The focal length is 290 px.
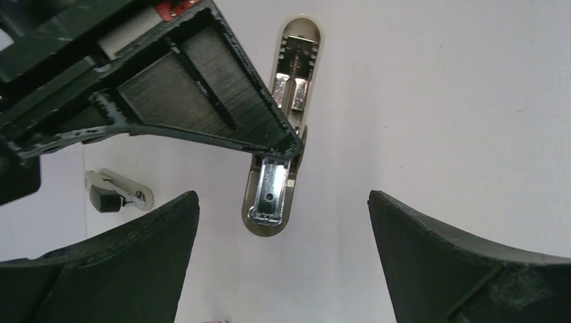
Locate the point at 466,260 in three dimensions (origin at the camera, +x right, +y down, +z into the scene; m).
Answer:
(0.043, 0.023, 0.069)

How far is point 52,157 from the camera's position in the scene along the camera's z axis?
1.706 ft

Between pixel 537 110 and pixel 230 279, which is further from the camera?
pixel 230 279

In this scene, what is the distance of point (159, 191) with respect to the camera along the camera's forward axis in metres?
0.434

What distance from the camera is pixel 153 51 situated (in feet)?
0.396

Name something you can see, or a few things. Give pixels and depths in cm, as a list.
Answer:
- stapler [269, 195]: 15.4 cm

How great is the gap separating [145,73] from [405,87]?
0.203 meters

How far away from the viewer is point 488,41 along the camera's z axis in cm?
21.4

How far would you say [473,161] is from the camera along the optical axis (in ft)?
0.731

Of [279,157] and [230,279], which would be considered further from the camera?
[230,279]

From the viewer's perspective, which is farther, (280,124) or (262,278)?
(262,278)

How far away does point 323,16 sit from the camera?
282 millimetres

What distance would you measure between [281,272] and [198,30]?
266 millimetres

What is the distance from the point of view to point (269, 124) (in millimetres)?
144

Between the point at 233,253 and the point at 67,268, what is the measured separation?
313 millimetres

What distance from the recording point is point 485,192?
0.219m

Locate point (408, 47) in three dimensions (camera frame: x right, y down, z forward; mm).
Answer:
(102, -98, 243)

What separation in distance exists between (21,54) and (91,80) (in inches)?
0.92
